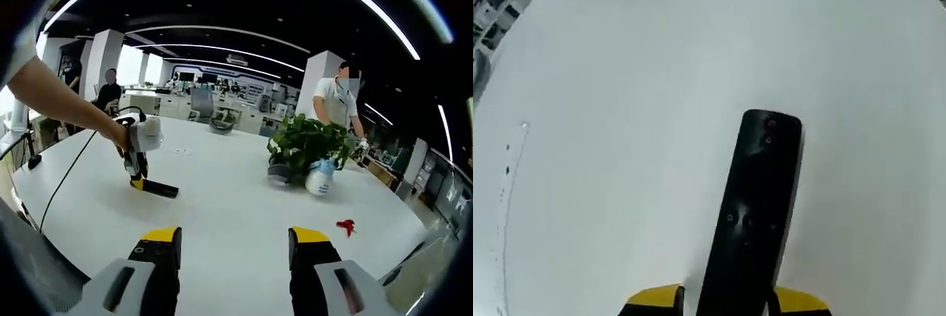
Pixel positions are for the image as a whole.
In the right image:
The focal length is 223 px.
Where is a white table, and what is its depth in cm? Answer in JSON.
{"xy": [611, 116], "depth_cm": 16.8}
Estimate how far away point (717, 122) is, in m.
0.156
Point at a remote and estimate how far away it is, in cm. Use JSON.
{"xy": [751, 227], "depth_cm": 11.2}
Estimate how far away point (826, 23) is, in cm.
16.8
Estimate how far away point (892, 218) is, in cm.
12.8
